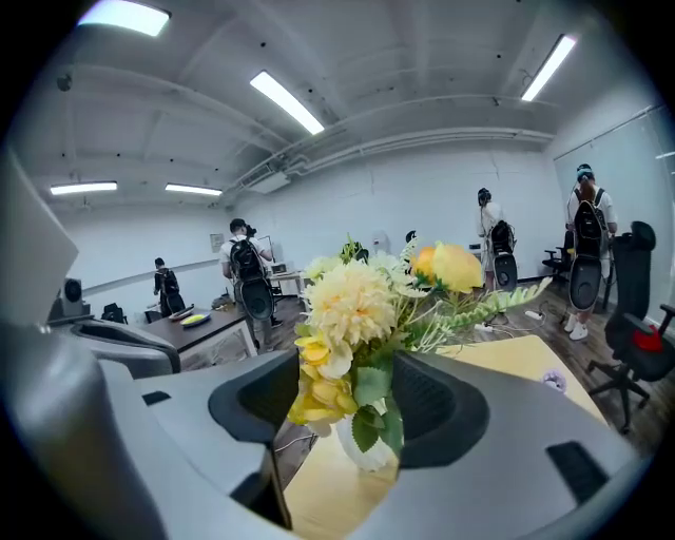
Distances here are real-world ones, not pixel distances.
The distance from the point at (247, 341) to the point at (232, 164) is 14ft.
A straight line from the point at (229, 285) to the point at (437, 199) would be 21ft long.
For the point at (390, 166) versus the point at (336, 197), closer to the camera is the point at (390, 166).
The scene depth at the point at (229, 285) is 16ft.
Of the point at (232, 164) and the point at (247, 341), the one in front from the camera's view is the point at (247, 341).
